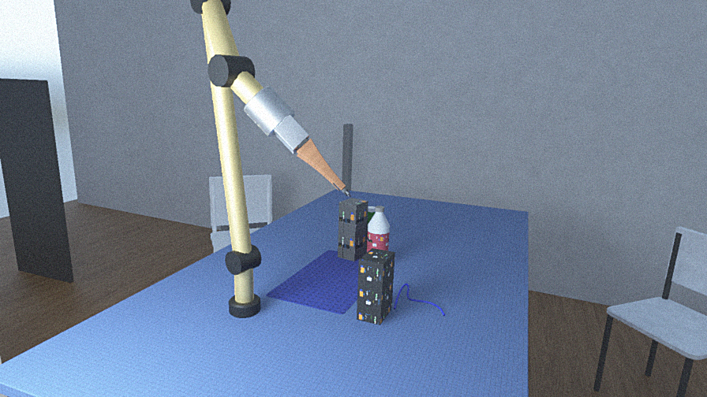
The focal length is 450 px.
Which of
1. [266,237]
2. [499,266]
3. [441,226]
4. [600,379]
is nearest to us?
[499,266]

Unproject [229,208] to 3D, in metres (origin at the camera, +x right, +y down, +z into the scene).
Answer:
(-0.301, 0.024, 1.099)

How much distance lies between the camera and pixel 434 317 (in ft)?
3.85

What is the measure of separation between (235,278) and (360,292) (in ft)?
1.03

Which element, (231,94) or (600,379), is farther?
(600,379)

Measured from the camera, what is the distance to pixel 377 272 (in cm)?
109.9

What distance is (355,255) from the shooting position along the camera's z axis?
152.0 centimetres

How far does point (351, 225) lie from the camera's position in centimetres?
149.6

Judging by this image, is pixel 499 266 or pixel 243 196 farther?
pixel 499 266

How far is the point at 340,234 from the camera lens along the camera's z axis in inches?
60.15

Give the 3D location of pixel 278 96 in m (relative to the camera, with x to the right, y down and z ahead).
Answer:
(-0.146, -0.198, 0.878)

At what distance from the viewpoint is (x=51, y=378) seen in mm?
893

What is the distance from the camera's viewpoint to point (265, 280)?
1362mm

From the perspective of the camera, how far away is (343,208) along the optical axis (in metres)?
1.50

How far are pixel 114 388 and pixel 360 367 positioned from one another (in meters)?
0.48

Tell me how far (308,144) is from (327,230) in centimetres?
100.4

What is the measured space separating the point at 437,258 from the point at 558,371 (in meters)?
1.44
